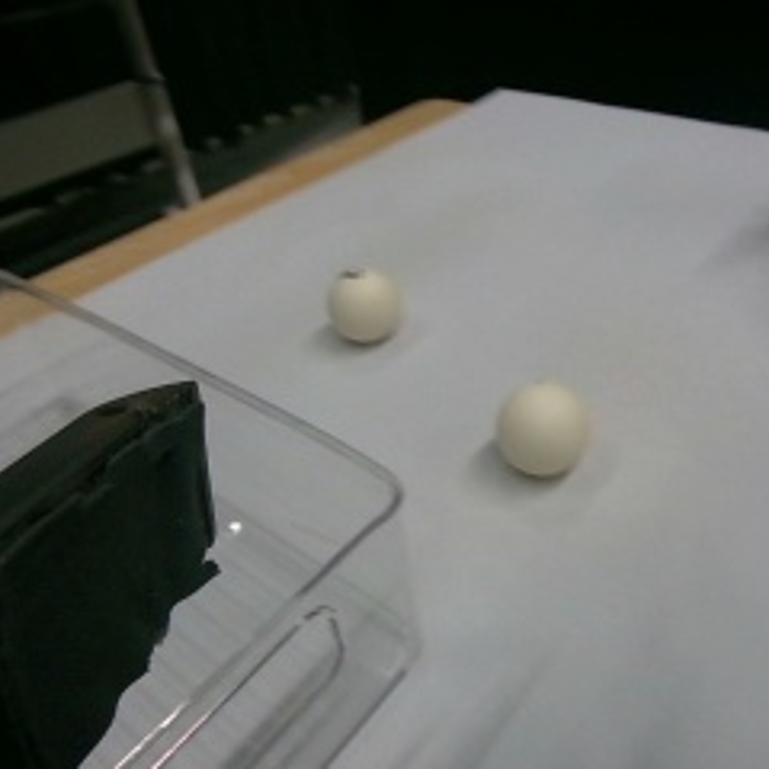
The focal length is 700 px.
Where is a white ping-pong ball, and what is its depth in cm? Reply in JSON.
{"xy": [539, 418], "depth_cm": 28.5}
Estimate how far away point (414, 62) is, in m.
1.323
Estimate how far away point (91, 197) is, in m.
1.747
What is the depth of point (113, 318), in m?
0.425
